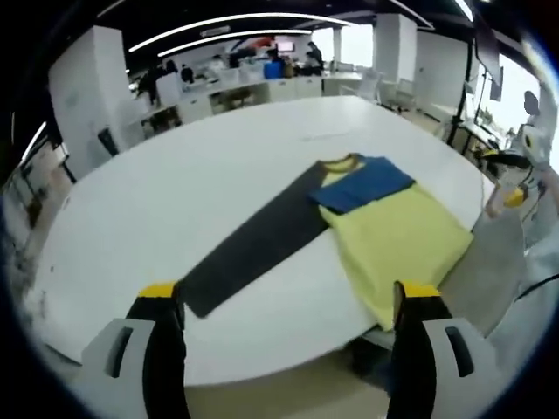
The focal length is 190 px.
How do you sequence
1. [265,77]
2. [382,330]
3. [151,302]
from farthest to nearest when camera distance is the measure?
[265,77] → [382,330] → [151,302]

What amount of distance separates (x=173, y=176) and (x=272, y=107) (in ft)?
2.33

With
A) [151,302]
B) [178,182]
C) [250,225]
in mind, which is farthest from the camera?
[178,182]

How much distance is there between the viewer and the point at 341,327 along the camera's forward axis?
0.23 metres

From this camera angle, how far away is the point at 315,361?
191mm

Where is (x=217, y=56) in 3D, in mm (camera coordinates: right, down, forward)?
(-2151, -4547, 4037)

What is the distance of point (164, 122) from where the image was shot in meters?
3.08

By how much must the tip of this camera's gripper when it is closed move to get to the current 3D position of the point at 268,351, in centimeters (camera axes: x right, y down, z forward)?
(-2.4, 16.3, 8.1)

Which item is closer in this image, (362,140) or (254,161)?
(254,161)

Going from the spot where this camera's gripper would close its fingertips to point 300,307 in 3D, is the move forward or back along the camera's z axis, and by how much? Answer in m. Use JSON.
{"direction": "forward", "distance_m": 0.131}

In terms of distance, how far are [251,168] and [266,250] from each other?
10.96 inches

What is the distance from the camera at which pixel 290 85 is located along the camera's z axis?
2.13m

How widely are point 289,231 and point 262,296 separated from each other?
13.8cm

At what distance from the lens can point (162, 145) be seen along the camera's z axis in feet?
2.47

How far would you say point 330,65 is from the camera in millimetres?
2885

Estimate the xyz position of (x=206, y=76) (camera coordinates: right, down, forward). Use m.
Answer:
(-2.312, -3.674, 4.025)

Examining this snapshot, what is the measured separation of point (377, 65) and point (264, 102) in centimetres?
326.4

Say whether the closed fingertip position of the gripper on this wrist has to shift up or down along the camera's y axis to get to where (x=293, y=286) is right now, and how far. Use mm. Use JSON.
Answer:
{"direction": "down", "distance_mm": 84}

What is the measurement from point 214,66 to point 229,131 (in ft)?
18.30

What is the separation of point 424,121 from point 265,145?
15.019 ft

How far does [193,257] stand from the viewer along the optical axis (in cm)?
32.3

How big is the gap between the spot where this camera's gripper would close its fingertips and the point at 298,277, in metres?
0.18

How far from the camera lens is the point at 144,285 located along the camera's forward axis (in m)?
0.27

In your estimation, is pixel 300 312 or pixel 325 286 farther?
pixel 325 286

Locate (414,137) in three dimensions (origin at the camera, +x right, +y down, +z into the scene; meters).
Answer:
(0.606, -0.317, 0.687)

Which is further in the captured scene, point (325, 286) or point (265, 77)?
point (265, 77)

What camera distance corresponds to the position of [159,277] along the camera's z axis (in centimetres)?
28.6
